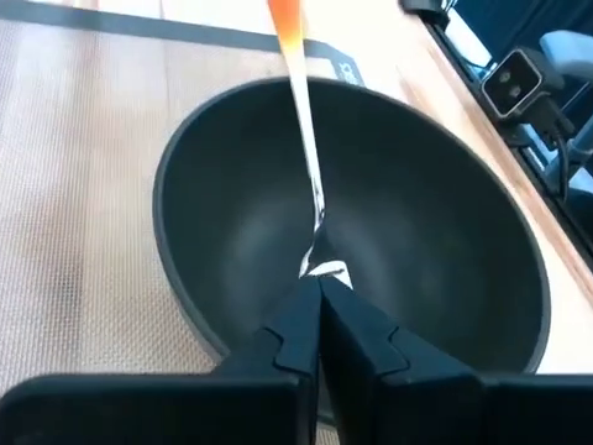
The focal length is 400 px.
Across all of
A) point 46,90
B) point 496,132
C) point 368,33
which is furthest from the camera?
point 368,33

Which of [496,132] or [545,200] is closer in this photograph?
[545,200]

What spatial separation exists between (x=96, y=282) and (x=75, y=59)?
0.16 m

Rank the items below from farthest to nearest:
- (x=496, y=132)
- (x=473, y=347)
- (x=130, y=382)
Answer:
(x=496, y=132) > (x=473, y=347) > (x=130, y=382)

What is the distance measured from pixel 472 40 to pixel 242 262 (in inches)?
104.71

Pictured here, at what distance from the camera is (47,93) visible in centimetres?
23.2

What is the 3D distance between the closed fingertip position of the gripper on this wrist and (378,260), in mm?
90

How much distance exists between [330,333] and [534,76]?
32.6 centimetres

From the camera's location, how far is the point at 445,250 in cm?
18.5

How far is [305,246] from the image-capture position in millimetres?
192

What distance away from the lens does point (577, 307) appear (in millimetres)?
258

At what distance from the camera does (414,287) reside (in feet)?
0.60

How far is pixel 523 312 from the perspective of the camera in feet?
0.48

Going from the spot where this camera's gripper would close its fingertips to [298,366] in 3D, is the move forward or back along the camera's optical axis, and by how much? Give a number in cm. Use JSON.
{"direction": "back", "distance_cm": 5.0}

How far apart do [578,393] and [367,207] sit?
170 millimetres

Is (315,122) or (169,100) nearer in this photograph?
(315,122)

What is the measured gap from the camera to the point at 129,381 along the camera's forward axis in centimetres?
3.4

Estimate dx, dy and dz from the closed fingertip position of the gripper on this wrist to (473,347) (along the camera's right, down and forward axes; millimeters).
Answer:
(61, 27, 43)

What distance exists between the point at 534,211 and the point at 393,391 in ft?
0.97

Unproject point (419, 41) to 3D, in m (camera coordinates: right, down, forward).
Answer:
(0.123, -0.181, 0.404)

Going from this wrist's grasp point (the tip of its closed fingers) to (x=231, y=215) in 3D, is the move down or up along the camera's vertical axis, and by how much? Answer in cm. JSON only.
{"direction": "up", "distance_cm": 2.3}

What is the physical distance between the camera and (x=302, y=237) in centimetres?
19.4

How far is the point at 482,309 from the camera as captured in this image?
0.16 m

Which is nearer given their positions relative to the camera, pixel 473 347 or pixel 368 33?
pixel 473 347

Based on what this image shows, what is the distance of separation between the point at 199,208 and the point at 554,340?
219 mm

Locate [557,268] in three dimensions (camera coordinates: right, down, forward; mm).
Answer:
(176, 31, 273)

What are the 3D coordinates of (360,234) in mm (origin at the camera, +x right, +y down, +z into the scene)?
(31, 6, 199)
